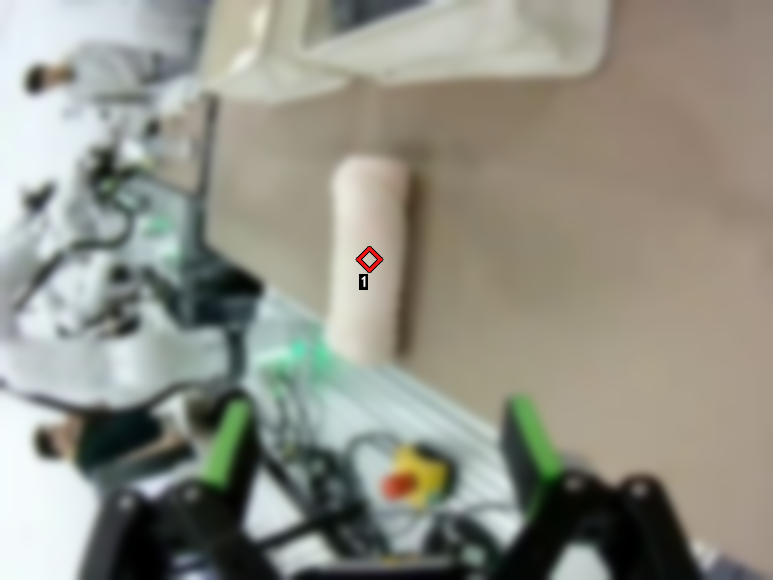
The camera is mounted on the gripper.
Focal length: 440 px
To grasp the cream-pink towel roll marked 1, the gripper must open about 7.4 centimeters.
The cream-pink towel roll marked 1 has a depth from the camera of 42.9 centimeters.
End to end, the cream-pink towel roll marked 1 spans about 21.3 centimeters.
